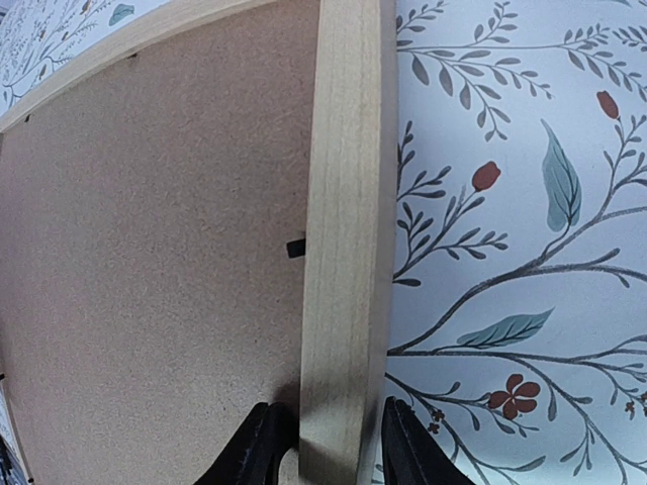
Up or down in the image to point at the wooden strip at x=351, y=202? Go up.
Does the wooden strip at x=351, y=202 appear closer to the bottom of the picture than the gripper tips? No.
